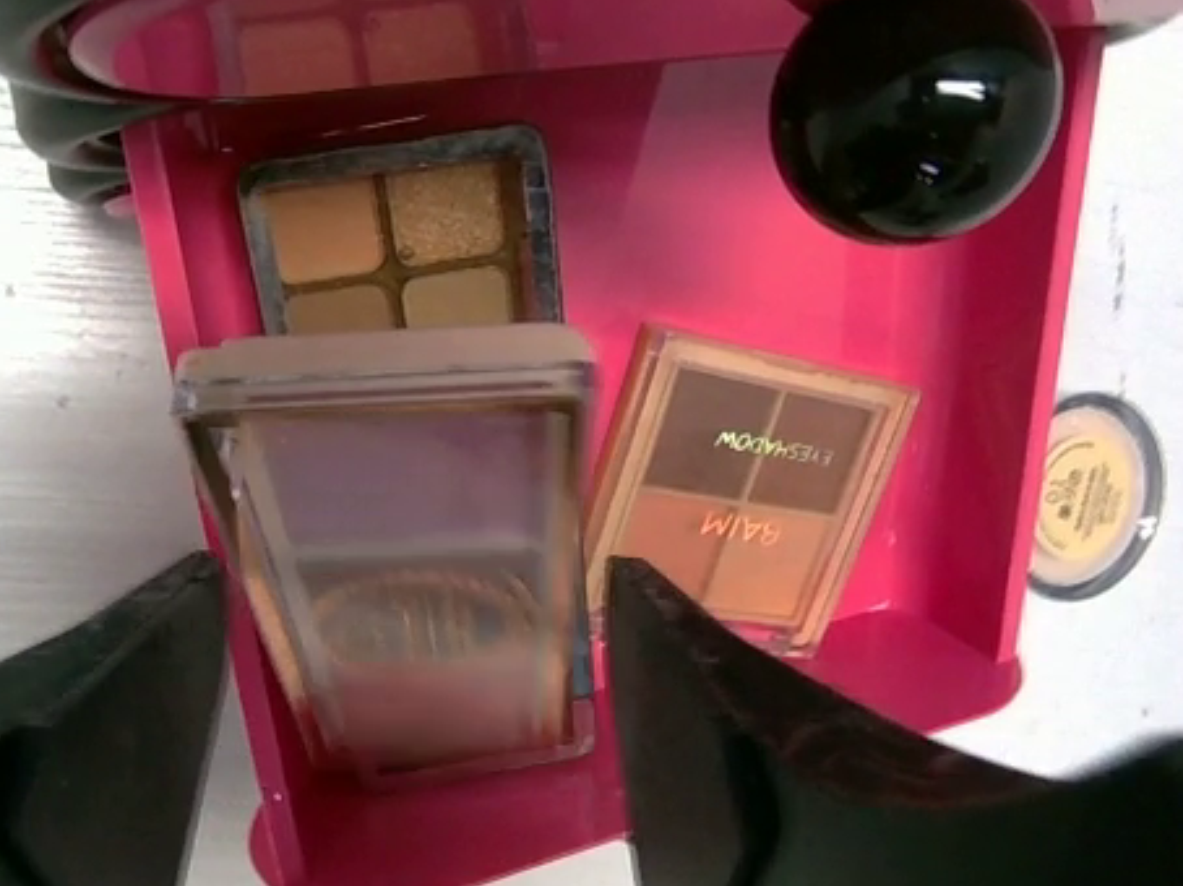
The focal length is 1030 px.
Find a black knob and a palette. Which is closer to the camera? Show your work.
Black knob: at (918, 87), depth: about 10.7 cm
Palette: at (420, 233), depth: about 17.3 cm
Compare the depths: 10.7 < 17.3
Closer to the camera: black knob
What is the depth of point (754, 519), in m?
0.225
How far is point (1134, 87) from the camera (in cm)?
31.5
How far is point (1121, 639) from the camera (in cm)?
34.3
